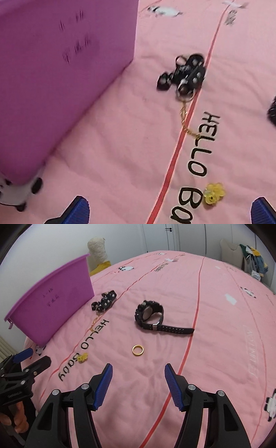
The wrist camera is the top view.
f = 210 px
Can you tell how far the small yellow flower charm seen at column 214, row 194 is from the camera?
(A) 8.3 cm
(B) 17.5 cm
B
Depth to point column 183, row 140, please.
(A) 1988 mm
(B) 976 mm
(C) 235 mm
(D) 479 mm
C
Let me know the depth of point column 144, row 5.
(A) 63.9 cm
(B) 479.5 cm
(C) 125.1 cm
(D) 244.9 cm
A
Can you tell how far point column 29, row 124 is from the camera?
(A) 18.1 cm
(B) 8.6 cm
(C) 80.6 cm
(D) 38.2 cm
A
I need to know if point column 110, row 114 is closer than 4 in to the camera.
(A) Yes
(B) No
B
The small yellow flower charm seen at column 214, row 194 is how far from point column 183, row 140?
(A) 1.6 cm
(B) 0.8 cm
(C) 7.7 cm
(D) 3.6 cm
C
